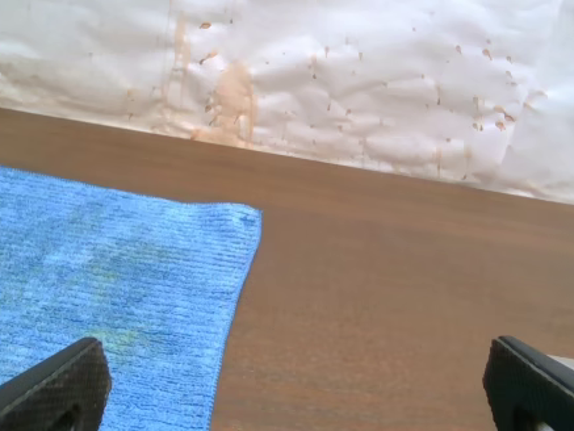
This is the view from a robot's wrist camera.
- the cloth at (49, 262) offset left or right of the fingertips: Left 21 cm.
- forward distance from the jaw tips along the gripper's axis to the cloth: 21 cm.
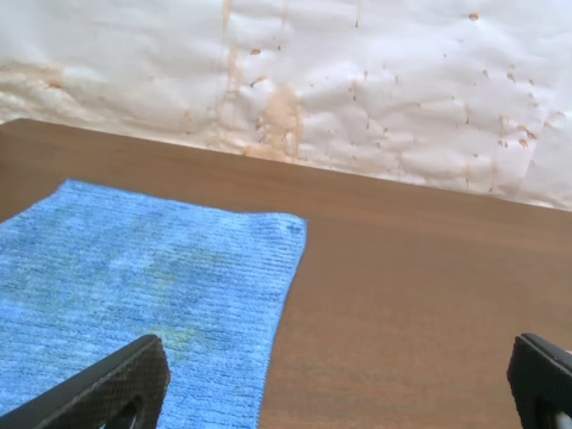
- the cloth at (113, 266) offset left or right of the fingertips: Left 21 cm.
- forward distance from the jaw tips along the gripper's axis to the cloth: 21 cm.
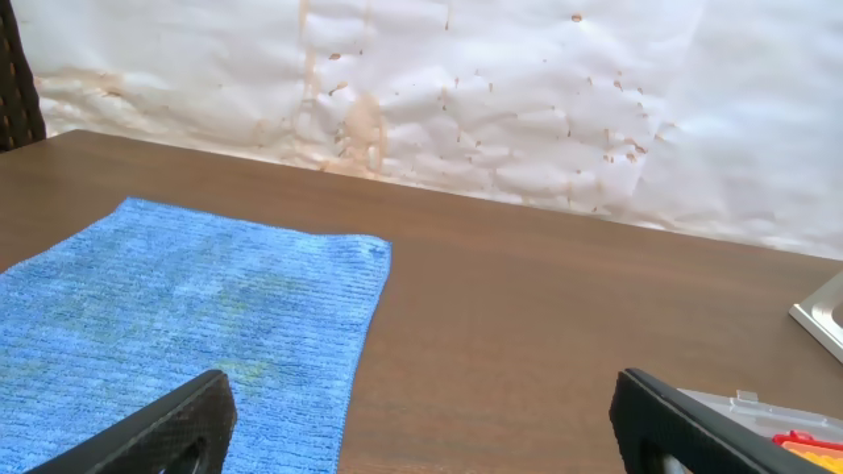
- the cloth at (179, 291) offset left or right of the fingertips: Left 21 cm.
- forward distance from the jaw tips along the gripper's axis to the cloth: 22 cm.
